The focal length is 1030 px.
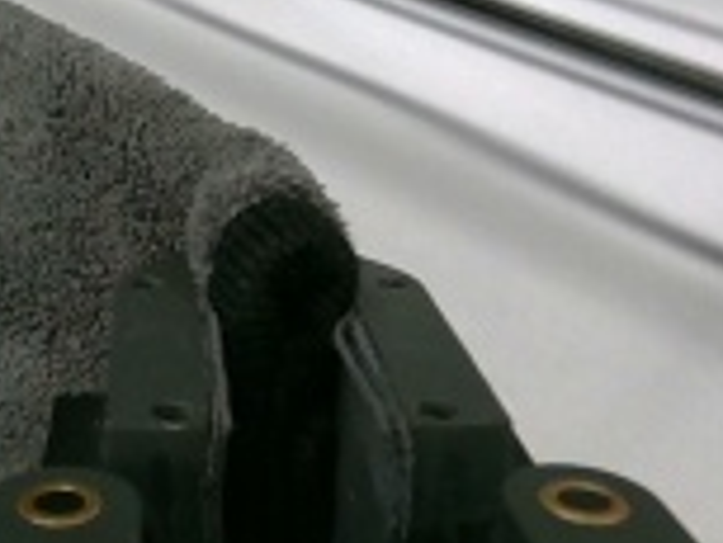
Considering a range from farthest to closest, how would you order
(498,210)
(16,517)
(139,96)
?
(498,210), (139,96), (16,517)

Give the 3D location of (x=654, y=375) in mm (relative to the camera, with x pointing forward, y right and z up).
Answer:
(161, 42, -15)

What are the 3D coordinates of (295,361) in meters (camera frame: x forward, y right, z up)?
(0.094, -0.006, -0.008)

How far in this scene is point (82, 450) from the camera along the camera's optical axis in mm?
79

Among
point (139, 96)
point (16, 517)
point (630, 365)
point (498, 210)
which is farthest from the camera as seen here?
point (498, 210)

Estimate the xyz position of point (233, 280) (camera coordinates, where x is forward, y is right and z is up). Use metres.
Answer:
(0.092, -0.012, -0.001)

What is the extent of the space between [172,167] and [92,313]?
2.5 cm

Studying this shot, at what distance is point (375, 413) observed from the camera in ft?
0.272

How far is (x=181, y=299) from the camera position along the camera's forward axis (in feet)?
0.313

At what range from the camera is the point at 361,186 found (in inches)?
7.59

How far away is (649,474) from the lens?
15.3 cm

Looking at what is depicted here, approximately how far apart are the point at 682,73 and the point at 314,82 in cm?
6.7

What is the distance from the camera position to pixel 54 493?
0.068 meters

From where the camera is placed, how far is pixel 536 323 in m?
0.169

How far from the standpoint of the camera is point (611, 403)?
16.0 centimetres

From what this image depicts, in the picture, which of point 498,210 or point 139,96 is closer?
point 139,96

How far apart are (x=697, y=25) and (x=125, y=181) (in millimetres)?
117

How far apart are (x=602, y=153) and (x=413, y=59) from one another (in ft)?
0.142

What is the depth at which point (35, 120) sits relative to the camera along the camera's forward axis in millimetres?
137

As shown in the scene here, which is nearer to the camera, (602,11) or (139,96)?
(139,96)

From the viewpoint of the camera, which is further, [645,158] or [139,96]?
[645,158]
